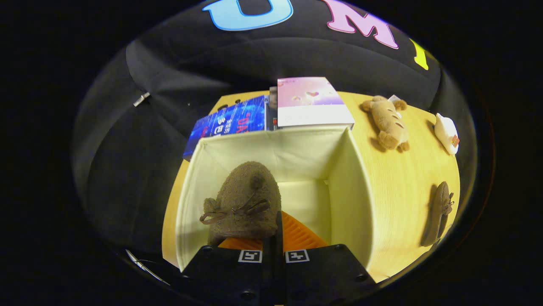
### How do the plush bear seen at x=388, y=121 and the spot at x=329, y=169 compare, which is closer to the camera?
spot at x=329, y=169

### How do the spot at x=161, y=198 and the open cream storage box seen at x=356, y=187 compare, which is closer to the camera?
open cream storage box seen at x=356, y=187

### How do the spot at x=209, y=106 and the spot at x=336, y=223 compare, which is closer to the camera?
spot at x=336, y=223

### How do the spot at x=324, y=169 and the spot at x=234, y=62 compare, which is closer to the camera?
spot at x=324, y=169

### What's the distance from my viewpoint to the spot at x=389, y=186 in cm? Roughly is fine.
24

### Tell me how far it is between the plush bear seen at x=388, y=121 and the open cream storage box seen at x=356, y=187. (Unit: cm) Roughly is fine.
30

